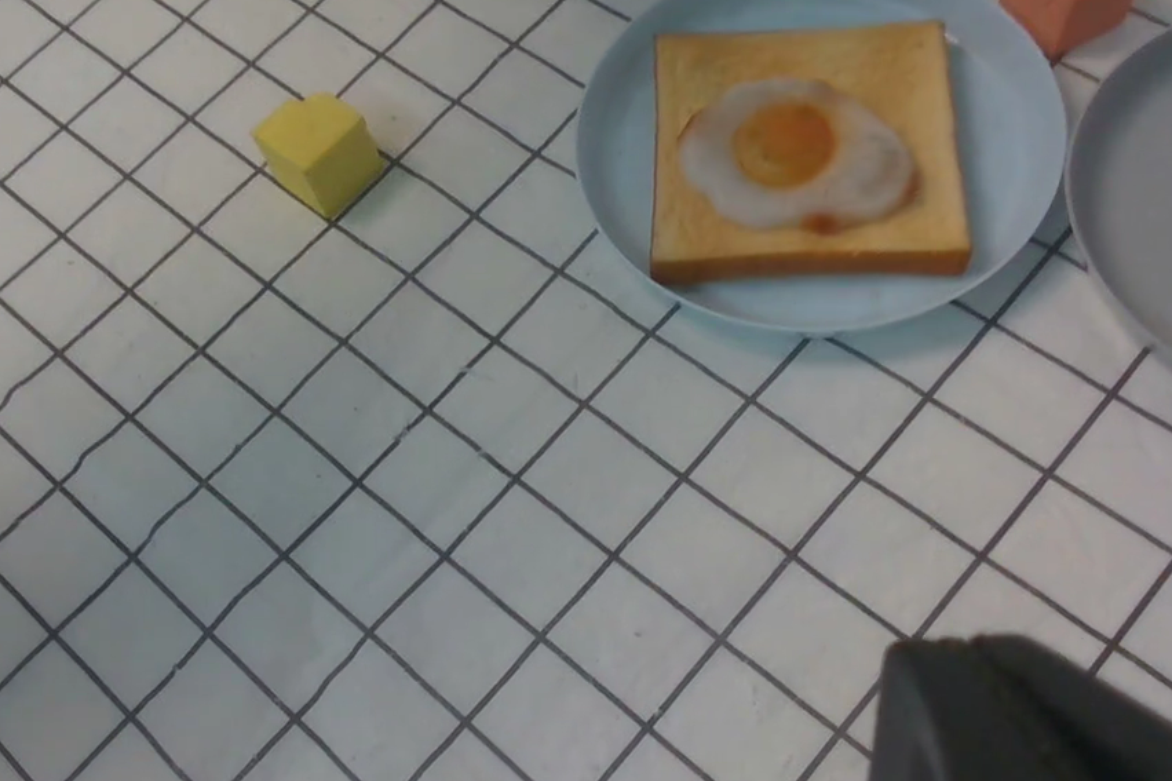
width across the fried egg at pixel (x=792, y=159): 8.8 cm
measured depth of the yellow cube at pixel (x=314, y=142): 53.2 cm
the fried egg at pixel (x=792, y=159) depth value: 49.1 cm
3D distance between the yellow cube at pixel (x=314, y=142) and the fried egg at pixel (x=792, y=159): 19.7 cm
